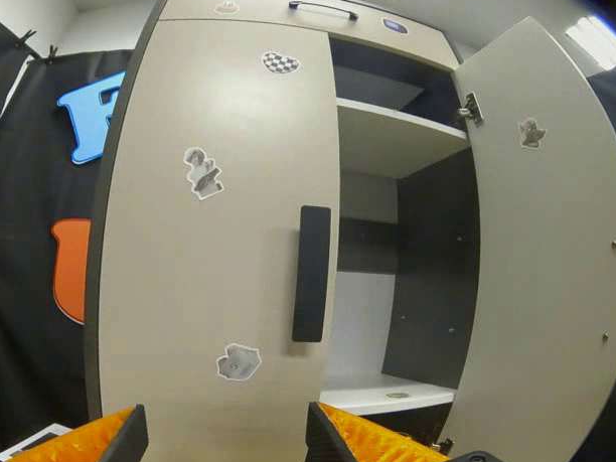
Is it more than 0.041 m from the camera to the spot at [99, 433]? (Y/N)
Y
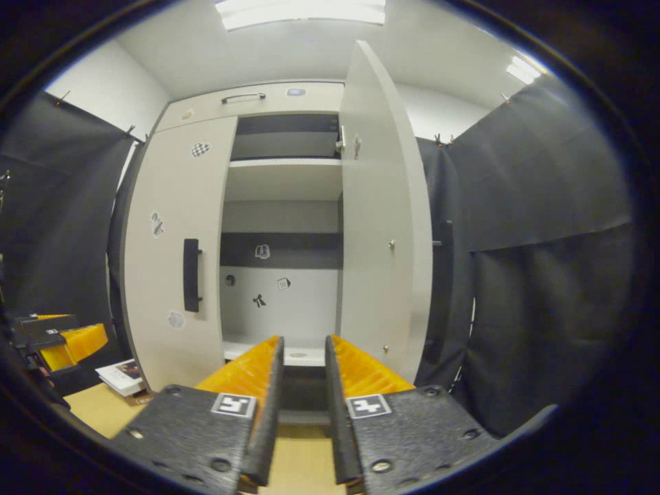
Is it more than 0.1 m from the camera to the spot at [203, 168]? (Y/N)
Y
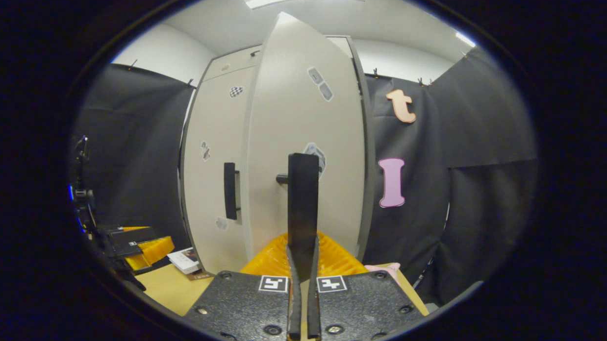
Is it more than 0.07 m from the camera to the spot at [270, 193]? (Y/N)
Y
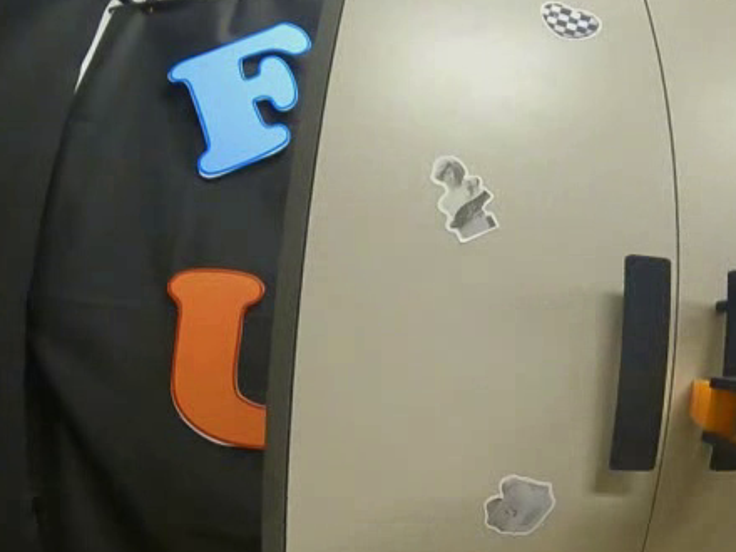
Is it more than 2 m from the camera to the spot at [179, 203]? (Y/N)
N
